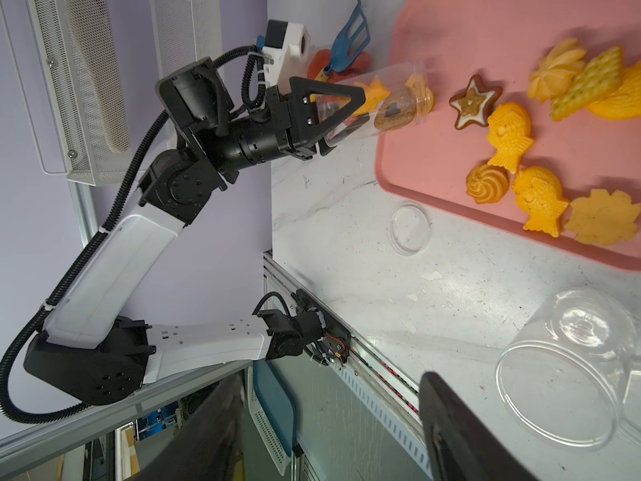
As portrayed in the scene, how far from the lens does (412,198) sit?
1.175ft

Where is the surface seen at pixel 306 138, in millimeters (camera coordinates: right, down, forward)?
(-14, -100, 283)

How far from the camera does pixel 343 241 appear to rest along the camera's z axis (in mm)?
514

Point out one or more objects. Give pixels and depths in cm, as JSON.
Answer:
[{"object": "tray", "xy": [490, 37], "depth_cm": 26.1}, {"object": "star cookie", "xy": [474, 105], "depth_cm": 26.9}, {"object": "tilted jar", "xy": [390, 104], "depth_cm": 29.1}]

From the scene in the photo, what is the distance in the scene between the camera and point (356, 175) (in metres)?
0.45

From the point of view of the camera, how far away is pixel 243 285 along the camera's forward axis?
0.86m

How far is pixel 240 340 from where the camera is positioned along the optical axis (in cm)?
46.8

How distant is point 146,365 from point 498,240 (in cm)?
45.8

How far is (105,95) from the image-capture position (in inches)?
16.85

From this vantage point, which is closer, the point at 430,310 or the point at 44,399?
the point at 430,310

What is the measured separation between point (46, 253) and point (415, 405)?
743 mm

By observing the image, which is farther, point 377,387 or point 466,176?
point 377,387

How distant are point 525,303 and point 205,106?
390 mm

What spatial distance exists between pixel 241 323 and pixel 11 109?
51.8cm

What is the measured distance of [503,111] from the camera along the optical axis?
249 mm

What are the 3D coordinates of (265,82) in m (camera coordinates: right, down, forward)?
(-0.066, -0.178, 0.325)

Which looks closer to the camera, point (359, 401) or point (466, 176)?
point (466, 176)

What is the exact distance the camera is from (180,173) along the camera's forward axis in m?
0.30
